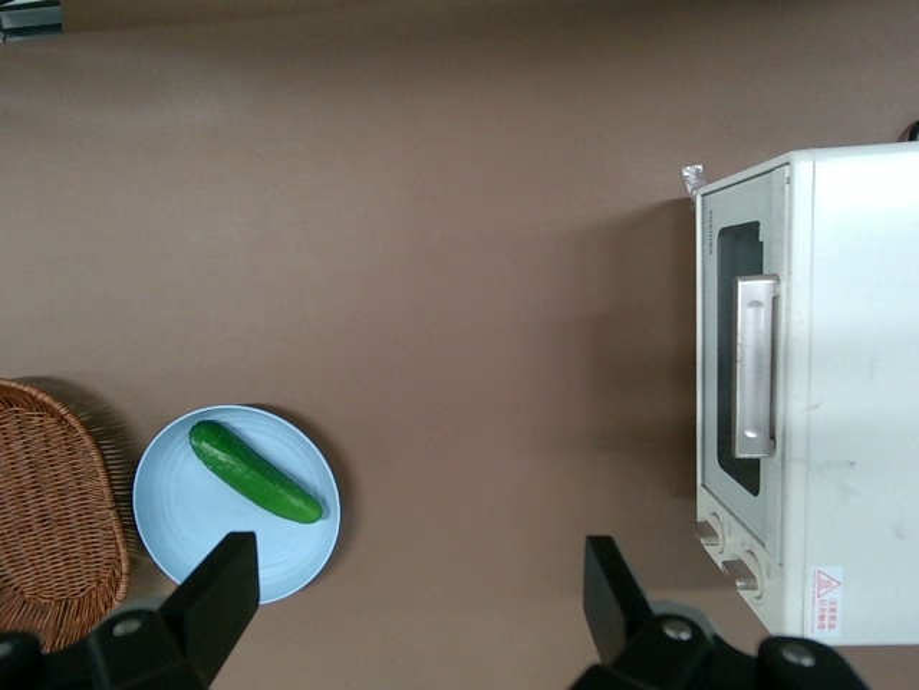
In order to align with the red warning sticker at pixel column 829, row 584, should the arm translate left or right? Confirmed: right.
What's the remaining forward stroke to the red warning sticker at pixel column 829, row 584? Looks like 22.4 centimetres.
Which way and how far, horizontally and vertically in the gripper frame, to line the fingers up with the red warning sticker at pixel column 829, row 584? It's 27.1 centimetres right and 14.8 centimetres down.
